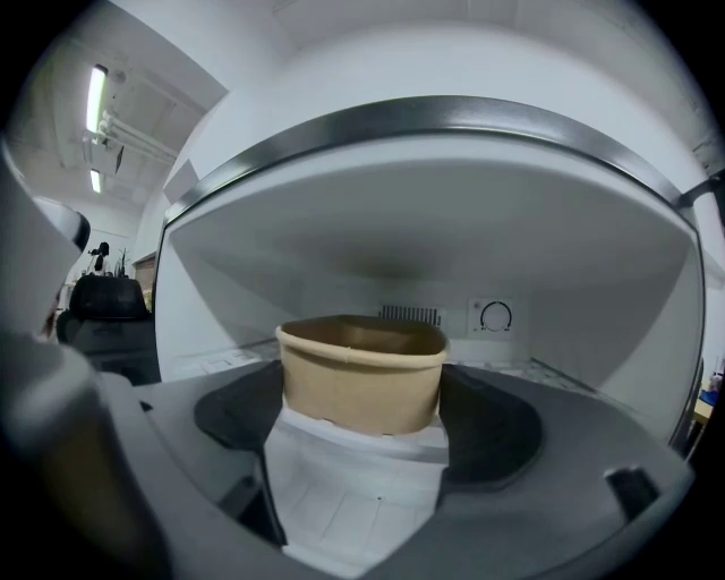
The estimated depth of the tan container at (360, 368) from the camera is 6.4 centimeters.
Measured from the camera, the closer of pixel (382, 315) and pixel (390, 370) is pixel (390, 370).
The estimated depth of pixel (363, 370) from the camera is 6.4 centimeters.
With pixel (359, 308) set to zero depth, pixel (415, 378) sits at -19.2 centimeters.
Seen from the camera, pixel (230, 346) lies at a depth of 15.6 centimeters.
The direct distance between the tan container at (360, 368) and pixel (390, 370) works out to 1.2 centimeters.
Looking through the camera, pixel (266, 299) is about 20.5 centimeters away.
